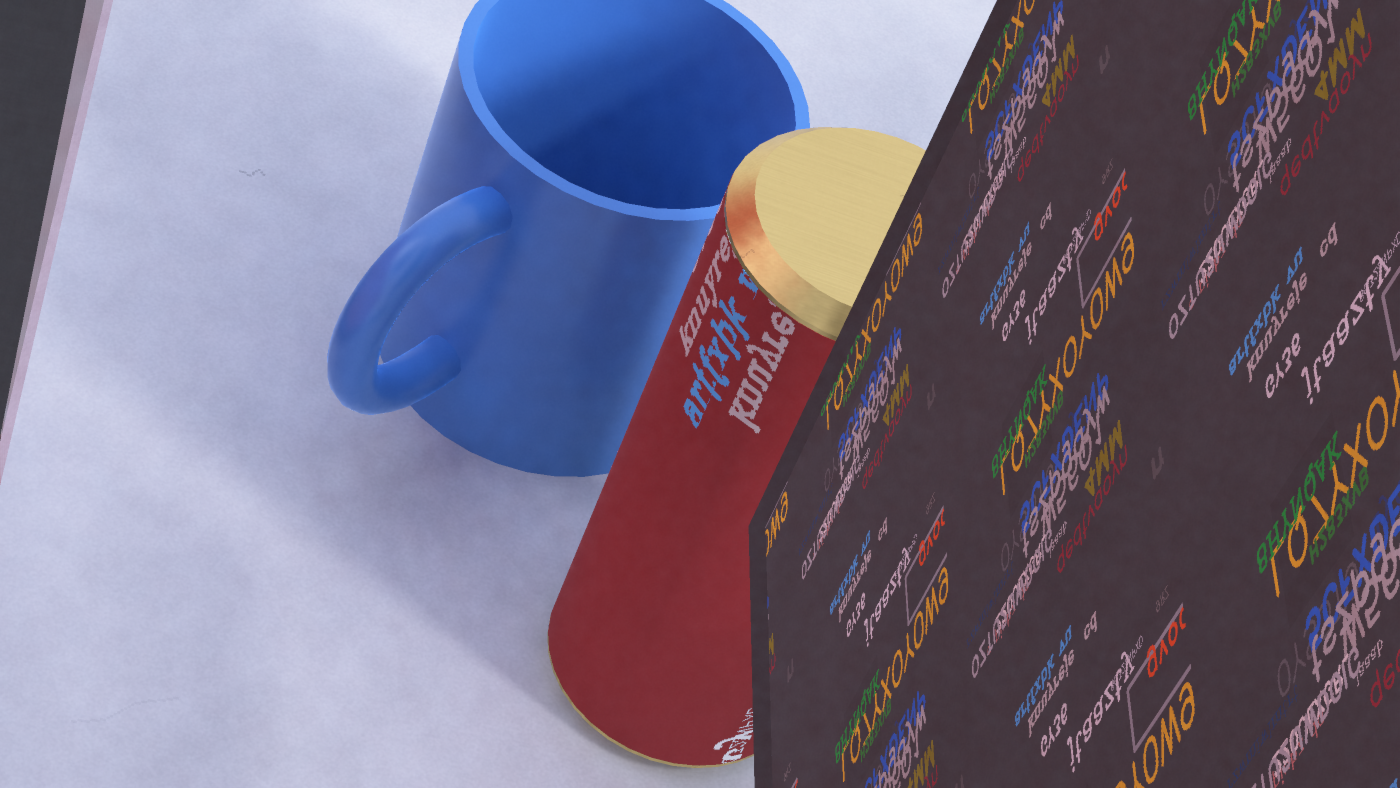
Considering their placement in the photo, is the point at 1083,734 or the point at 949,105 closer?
the point at 1083,734

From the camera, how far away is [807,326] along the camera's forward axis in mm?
553

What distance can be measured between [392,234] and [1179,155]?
0.357 metres

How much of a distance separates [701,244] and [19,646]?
0.498 ft

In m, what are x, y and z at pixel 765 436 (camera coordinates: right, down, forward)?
(0.011, 0.007, 0.573)

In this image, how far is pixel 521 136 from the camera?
0.707 metres

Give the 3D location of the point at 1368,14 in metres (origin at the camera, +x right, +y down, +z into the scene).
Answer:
(0.069, -0.039, 0.339)

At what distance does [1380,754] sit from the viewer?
1.000 ft

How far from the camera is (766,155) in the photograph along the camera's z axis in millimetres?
571

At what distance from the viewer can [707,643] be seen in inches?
24.19

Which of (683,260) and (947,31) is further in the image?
(947,31)

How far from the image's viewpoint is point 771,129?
0.676 metres

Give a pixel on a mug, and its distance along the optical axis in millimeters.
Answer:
(545, 248), 641 millimeters

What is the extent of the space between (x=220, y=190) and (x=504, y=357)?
9.0cm

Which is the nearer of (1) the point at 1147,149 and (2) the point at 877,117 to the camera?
(1) the point at 1147,149

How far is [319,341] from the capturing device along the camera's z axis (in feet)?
2.279

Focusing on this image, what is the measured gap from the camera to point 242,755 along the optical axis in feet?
2.039

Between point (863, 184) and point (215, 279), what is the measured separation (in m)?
0.182
